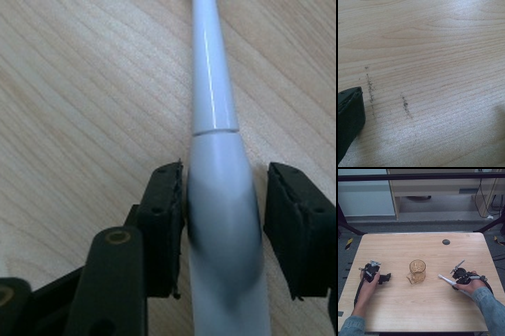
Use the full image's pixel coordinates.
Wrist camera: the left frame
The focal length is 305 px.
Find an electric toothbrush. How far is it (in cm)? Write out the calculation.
Location: (216, 105)
Endpoints: (190, 170), (250, 166)
Size in the image = √((250 − 190)² + (170 − 166)²) = 60 px
Physical size ≈ 1.7 cm
Depth = focal length × physical size ÷ size in the image = 305 × 1.7 ÷ 60 = 8.6 cm
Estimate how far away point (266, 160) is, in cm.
11.4
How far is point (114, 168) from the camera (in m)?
0.113
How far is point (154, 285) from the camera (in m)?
0.075
